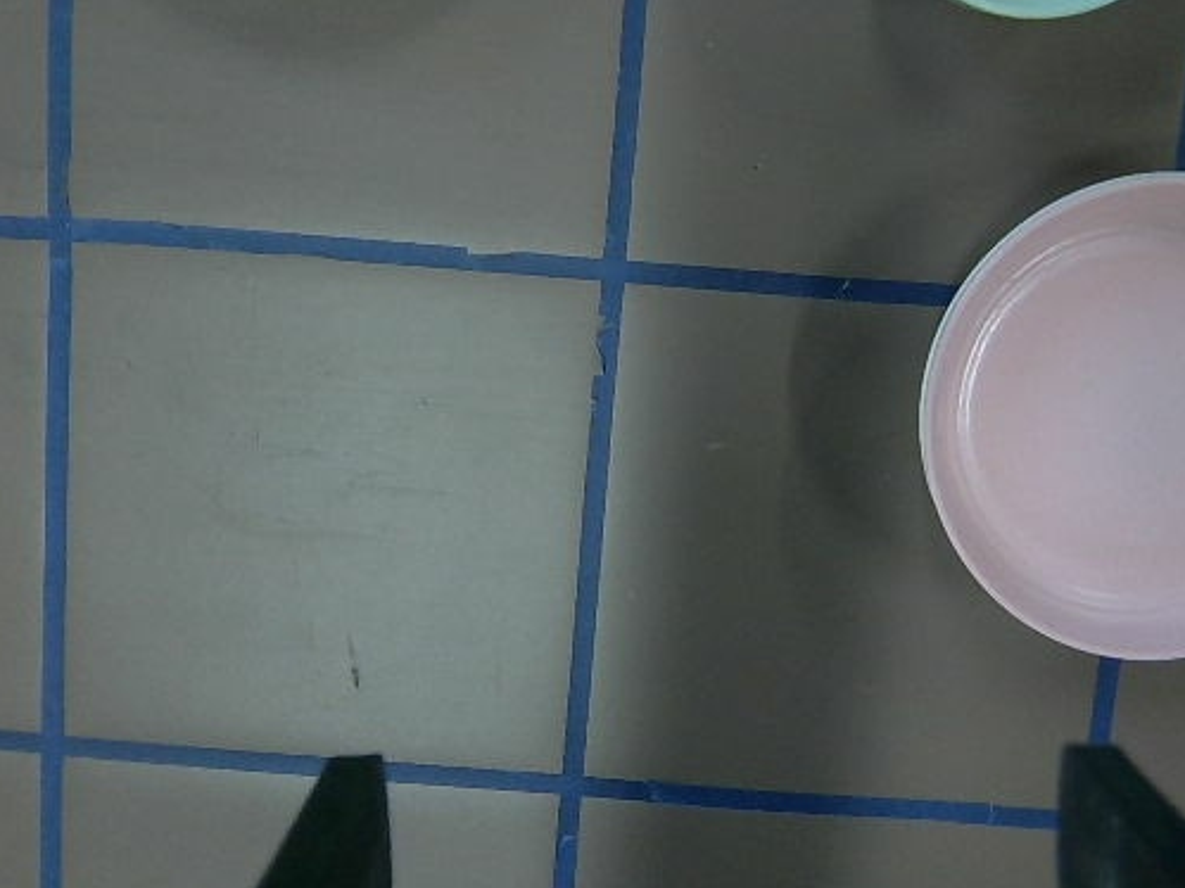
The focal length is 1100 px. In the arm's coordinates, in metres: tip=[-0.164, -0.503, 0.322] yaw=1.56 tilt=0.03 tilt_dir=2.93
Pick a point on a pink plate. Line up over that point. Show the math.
Pink plate: pixel (1155, 388)
Going straight down, the gripper lands at: (661, 441)
Error right in the picture ~ 0.218 m
Error up in the picture ~ 0.020 m
Picture right, in the arm's axes = (cos(yaw), sin(yaw)) = (cos(1.56), sin(1.56)) = (0.011, 1.000)
Picture up, in the arm's axes = (-sin(yaw), cos(yaw)) = (-1.000, 0.011)
Move = error right * picture right + error up * picture up = 0.218 * (0.011, 1.000) + 0.020 * (-1.000, 0.011) = (-0.018, 0.218) m
Target = tip + move = (-0.164, -0.503) + (-0.018, 0.218) = (-0.182, -0.285) m
Length of the move = sqrt((-0.018)**2 + 0.218**2) = 0.219 m
Lined up to begin with (within 0.02 m)? 0.219 >= 0.02, so no
